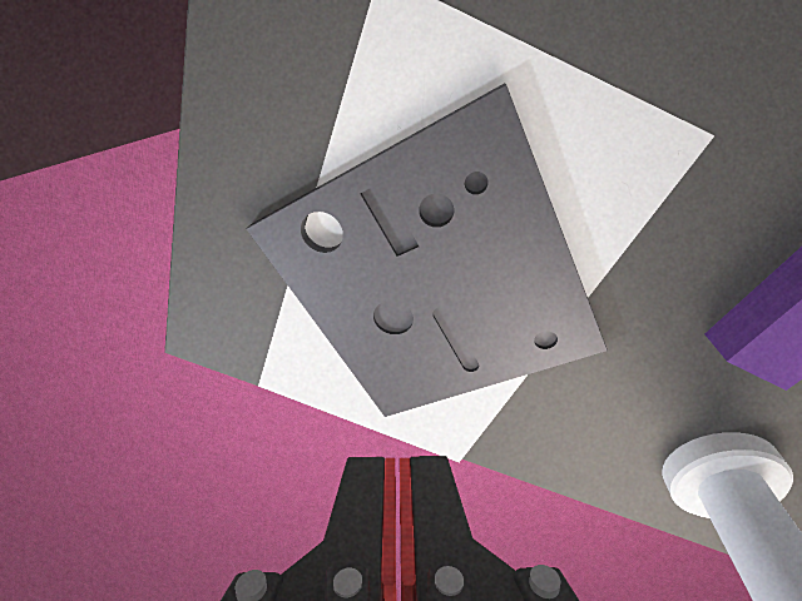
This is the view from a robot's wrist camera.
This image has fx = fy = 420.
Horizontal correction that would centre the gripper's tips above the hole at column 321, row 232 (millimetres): 83 millimeters
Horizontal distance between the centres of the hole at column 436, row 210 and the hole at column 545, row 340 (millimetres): 128 millimeters
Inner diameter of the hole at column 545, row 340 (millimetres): 17 millimeters
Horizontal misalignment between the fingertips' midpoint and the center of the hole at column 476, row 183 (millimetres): 27 millimeters
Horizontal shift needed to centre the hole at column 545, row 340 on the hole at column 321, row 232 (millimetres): 180 millimeters
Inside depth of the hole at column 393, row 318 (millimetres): 4 millimeters
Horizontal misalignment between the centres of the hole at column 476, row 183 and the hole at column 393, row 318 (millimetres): 117 millimeters
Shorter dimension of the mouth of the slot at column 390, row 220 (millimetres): 18 millimeters
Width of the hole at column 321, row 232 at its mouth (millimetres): 30 millimeters
